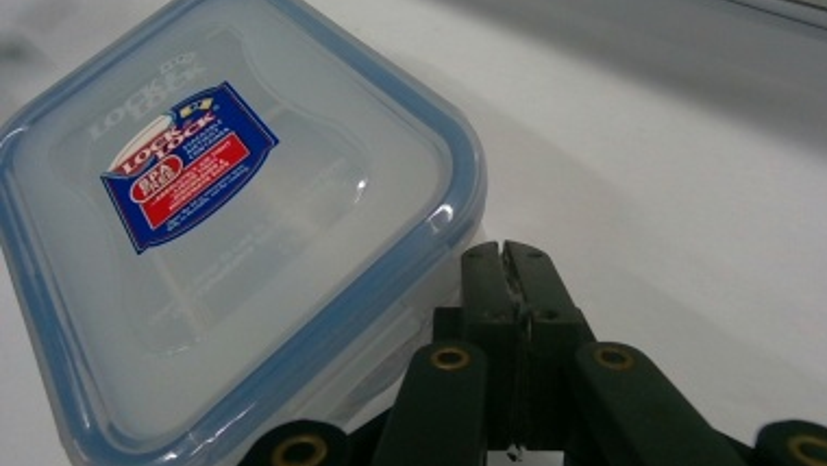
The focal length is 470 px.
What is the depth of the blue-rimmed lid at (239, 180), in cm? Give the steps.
True size ≈ 9.4 cm
Edge pixels: (40, 358), (378, 57)
Apparent size = √((378 - 40)² + (358 - 57)²) = 453 px
Distance = focal length · true size / apparent size = 470 · 9.4 / 453 = 9.8 cm
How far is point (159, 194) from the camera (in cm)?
10.3
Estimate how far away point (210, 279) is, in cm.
9.1
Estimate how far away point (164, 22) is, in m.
0.135
